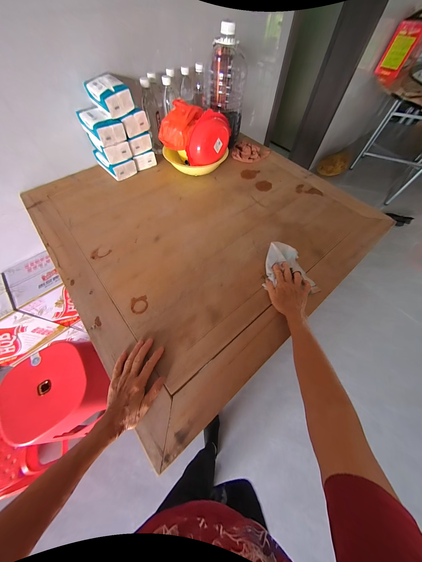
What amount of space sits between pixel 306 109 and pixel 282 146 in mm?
382

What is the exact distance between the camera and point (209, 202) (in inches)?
25.18

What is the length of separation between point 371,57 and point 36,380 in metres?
3.089

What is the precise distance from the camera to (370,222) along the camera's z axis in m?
0.618

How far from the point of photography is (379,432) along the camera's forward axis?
1.091 m

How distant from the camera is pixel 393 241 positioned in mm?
1528

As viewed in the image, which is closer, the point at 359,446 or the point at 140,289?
the point at 359,446

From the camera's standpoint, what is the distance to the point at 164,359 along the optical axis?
0.392 m

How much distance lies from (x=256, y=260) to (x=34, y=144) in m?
0.874

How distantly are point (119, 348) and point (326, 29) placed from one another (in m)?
2.512

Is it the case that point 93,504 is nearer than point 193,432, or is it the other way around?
point 193,432

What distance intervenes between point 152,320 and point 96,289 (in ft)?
0.603

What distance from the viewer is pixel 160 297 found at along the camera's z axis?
461 mm

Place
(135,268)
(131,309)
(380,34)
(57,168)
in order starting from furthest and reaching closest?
(380,34)
(57,168)
(135,268)
(131,309)

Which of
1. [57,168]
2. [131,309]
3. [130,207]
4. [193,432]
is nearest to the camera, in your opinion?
[193,432]

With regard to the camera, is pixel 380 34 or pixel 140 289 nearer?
pixel 140 289

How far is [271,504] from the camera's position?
0.845 meters

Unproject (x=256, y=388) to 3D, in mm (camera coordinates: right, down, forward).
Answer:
(276, 644, 1070)

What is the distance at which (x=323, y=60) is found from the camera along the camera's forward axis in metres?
1.465

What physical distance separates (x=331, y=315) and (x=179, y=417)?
1.444 meters

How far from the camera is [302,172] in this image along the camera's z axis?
29.70 inches

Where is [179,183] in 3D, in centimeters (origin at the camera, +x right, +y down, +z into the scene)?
(-12.4, -38.3, 69.9)

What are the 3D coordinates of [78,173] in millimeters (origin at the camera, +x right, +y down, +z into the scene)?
(-543, -441, 731)
